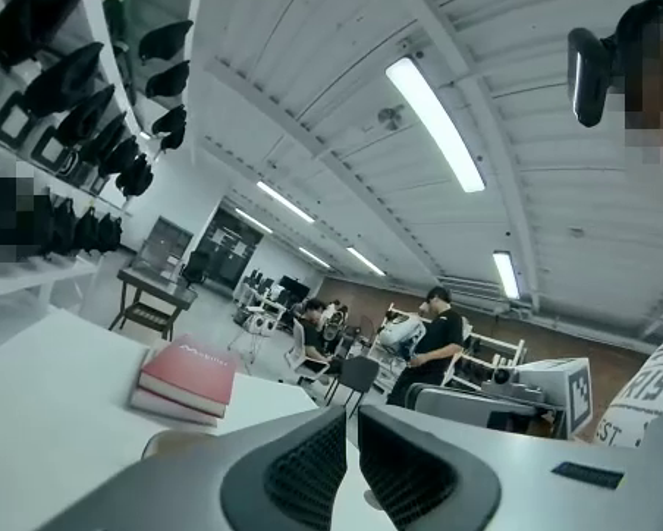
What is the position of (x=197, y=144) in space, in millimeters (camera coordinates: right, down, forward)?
(-2438, -2258, 3567)

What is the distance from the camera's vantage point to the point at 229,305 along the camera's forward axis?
485.9 centimetres

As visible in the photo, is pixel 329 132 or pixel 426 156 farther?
pixel 329 132

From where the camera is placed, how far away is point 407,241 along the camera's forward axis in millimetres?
3586

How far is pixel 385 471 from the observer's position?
0.216ft

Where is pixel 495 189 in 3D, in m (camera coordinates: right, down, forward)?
(1.637, -0.824, 1.902)

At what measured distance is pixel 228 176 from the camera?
15.124ft

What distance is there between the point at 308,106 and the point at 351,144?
2.079ft

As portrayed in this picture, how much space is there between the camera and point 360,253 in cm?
458.8

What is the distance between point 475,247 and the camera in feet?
9.652

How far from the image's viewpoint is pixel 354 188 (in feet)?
9.665

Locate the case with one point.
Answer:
(163,443)

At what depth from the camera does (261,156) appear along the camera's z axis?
139.77 inches

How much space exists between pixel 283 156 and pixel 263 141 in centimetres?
37.8

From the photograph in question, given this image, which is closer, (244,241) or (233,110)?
(233,110)

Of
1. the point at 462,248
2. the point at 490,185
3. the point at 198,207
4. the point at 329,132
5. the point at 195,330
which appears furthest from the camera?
the point at 198,207

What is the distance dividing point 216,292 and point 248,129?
340.4 cm

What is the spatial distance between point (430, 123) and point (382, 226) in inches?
99.82
